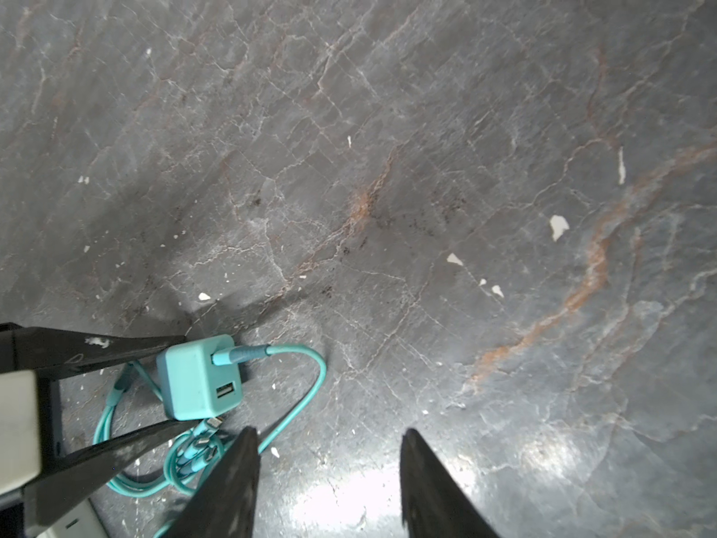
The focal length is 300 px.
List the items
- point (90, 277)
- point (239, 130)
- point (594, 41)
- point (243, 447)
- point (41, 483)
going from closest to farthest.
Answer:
point (243, 447), point (41, 483), point (594, 41), point (239, 130), point (90, 277)

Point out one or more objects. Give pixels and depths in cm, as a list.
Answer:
- plug (200, 377): 15.9 cm

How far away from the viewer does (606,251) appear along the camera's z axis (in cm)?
14.7

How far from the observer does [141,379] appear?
21.0 cm

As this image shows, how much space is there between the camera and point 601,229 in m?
0.148

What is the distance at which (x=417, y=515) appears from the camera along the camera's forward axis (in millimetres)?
82

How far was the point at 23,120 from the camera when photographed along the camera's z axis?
9.56 inches

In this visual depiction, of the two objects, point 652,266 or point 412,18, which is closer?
point 652,266

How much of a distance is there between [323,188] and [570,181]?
123mm

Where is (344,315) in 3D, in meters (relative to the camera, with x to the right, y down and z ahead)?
(-0.009, 0.025, 0.175)

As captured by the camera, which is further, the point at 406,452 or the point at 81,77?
the point at 81,77

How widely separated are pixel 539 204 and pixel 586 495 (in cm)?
12.6

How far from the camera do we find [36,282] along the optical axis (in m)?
0.238

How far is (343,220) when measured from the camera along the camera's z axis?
175 mm

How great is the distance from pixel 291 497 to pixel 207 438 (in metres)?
0.064

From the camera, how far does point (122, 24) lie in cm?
21.6

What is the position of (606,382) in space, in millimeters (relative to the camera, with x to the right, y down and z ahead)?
(110, 48, 147)

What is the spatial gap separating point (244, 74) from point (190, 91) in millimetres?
44
